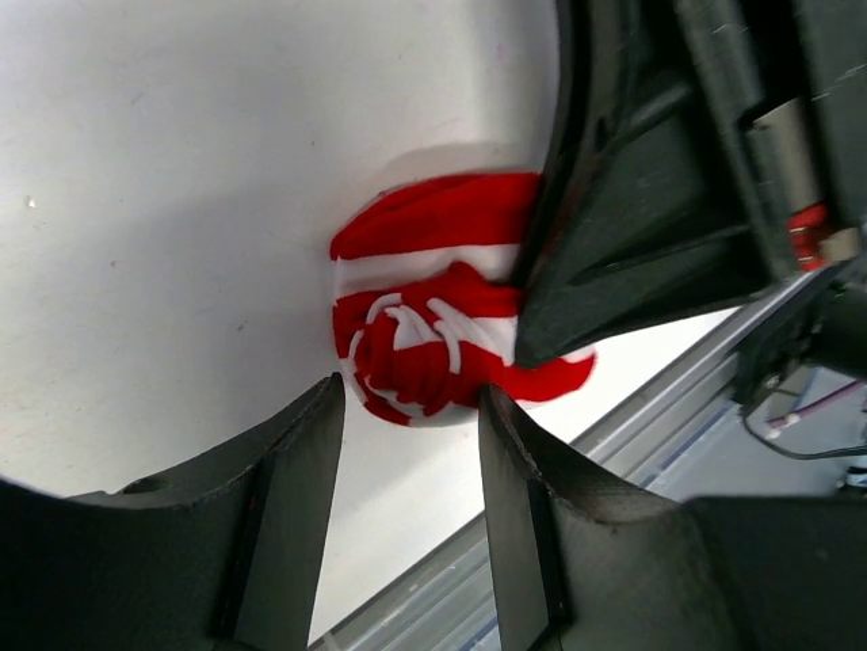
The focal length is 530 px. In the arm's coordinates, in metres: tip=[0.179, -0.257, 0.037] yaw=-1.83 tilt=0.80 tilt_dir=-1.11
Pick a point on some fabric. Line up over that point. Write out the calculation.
Fabric: at (426, 311)
Going straight down, the gripper lands at: (399, 384)
Error right in the picture ≈ 0.013 m
Error up in the picture ≈ 0.019 m
Picture right, in the arm's axes = (cos(yaw), sin(yaw)) = (cos(-1.83), sin(-1.83)) = (-0.256, -0.967)
Picture up, in the arm's axes = (-sin(yaw), cos(yaw)) = (0.967, -0.256)
Move = error right × picture right + error up × picture up = 0.013 × (-0.256, -0.967) + 0.019 × (0.967, -0.256) = (0.015, -0.017) m
Goal = tip + move = (0.179, -0.257) + (0.015, -0.017) = (0.194, -0.274) m
Distance to move = √(0.015² + (-0.017)²) = 0.023 m
Lined up before the move (within 0.02 m)? 0.023 ≥ 0.02, so no
